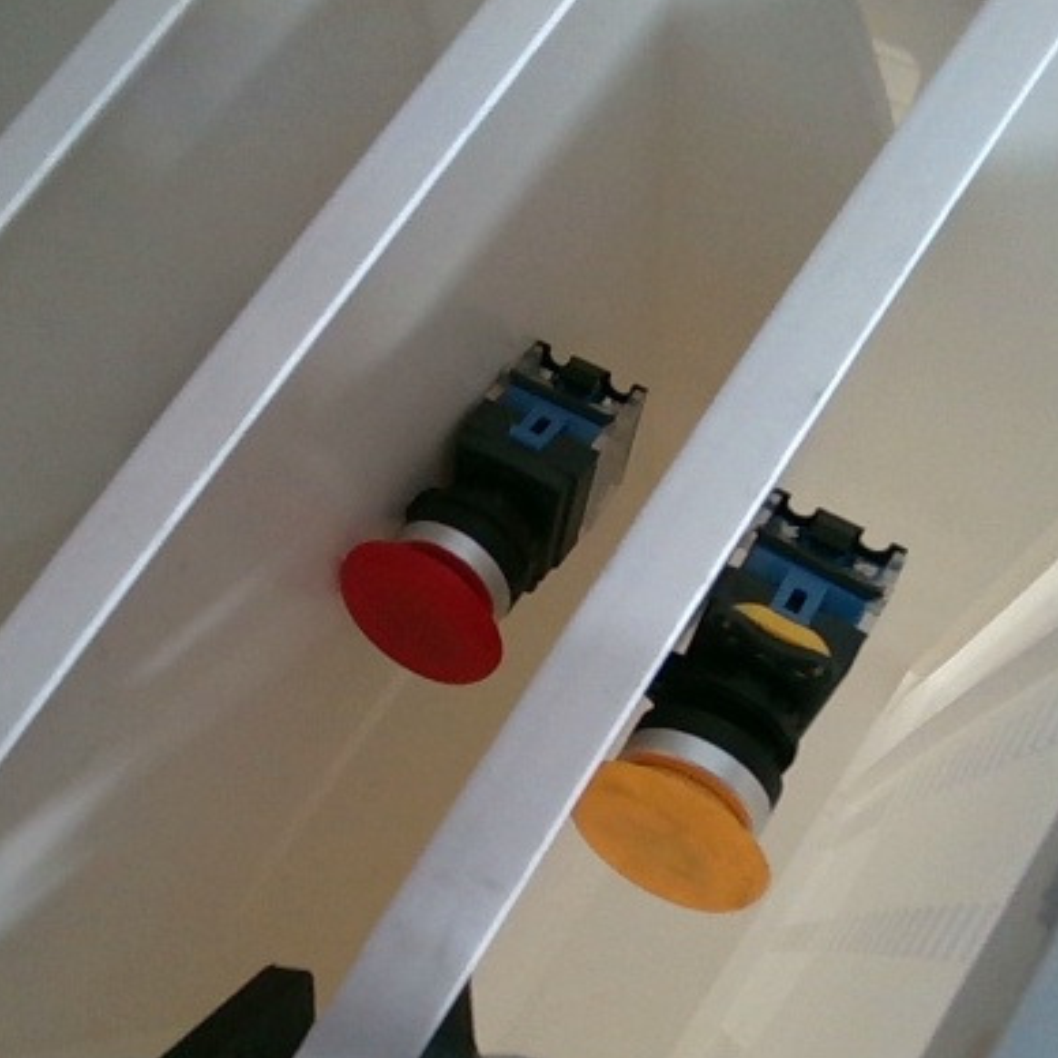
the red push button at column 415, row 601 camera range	22.1 cm.
